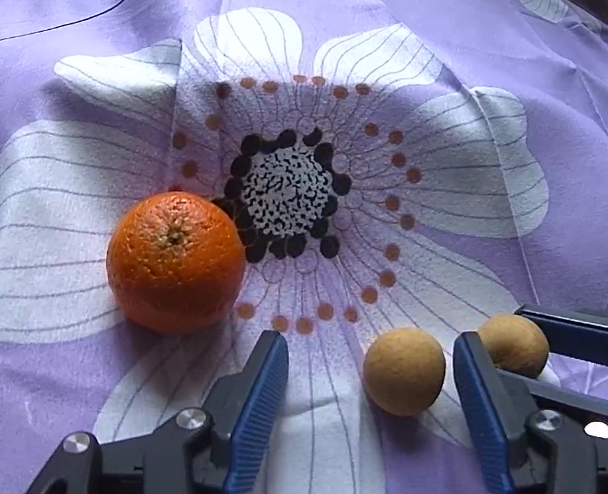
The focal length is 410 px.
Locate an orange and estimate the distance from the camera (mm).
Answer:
(176, 260), 104 mm

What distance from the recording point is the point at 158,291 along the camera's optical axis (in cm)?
10.3

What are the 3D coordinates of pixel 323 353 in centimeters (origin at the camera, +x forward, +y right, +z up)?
(13.0, 0.6, -3.5)

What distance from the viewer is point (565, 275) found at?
146mm

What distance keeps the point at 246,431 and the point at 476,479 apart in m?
0.085

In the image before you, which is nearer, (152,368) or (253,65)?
(152,368)

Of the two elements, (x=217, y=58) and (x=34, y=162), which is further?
(x=217, y=58)

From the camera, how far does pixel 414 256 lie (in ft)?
0.478

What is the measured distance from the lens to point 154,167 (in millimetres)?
135

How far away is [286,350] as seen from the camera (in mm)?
124

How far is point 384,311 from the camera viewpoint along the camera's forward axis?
0.453ft

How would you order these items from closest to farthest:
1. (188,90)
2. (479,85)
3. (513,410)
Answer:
(513,410)
(188,90)
(479,85)

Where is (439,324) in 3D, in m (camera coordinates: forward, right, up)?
(0.139, 0.048, -0.028)

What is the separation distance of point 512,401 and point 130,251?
0.103 metres

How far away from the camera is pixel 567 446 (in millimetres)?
59

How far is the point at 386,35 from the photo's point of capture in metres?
0.200

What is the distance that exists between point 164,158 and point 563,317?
14.8cm

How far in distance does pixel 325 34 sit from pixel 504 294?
0.156 metres
